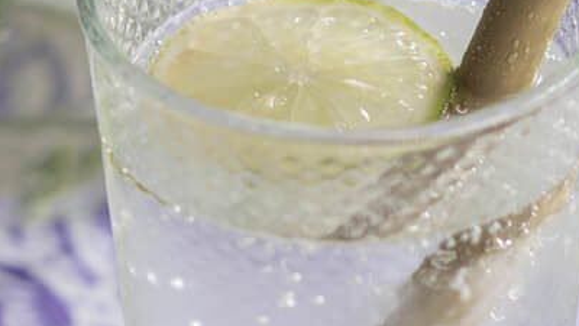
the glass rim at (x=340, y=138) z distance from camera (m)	0.398
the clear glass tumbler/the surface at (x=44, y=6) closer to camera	clear glass tumbler
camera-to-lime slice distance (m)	0.431
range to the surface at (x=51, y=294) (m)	0.579
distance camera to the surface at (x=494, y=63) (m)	0.427
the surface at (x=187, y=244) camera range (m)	0.423
